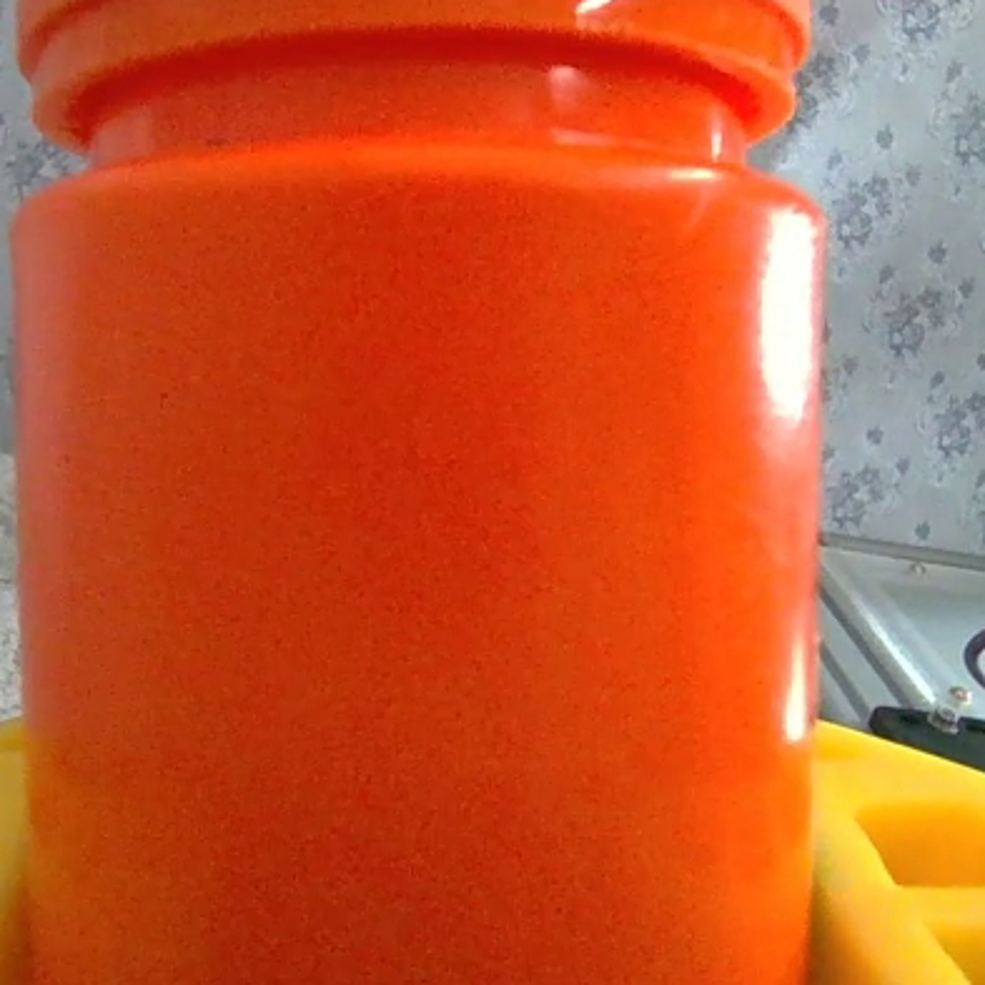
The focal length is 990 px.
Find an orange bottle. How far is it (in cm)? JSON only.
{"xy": [422, 297], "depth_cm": 4.9}
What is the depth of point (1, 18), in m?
0.586
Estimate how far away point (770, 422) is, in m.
0.055
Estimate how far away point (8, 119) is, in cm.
60.5
